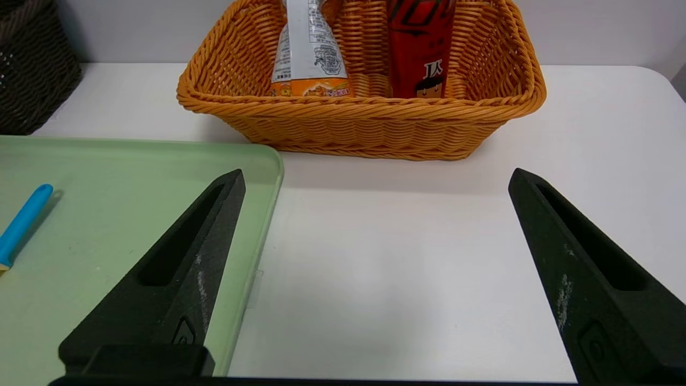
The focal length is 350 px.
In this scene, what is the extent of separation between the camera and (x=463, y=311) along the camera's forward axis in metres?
0.248

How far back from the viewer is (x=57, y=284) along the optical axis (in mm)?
274

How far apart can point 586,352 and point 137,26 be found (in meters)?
0.539

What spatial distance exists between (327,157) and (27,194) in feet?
0.964

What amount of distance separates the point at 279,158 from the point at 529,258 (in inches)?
9.09

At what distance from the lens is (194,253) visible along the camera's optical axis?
0.084 m

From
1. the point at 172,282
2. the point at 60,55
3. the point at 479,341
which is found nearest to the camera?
the point at 172,282

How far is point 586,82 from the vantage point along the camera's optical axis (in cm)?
39.4

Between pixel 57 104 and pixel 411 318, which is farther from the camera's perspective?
pixel 57 104

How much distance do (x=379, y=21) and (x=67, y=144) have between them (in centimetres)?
36.2

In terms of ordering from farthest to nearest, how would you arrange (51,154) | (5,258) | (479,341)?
(51,154), (5,258), (479,341)

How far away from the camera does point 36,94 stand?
1.282 feet

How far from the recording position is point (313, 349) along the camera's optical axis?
23.7 centimetres

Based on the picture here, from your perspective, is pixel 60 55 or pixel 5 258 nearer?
pixel 5 258

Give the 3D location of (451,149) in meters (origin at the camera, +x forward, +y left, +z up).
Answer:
(0.309, -0.094, 0.042)

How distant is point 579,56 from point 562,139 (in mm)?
135

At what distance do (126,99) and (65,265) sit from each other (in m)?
0.234

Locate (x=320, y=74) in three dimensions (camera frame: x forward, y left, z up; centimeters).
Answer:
(31.0, 2.2, 11.0)

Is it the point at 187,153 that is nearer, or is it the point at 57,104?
the point at 187,153

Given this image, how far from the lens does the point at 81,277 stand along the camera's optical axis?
0.276m

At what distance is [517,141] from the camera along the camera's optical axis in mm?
348

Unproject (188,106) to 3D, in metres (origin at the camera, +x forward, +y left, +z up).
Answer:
(0.273, 0.123, 0.072)

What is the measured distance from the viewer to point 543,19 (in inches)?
14.84
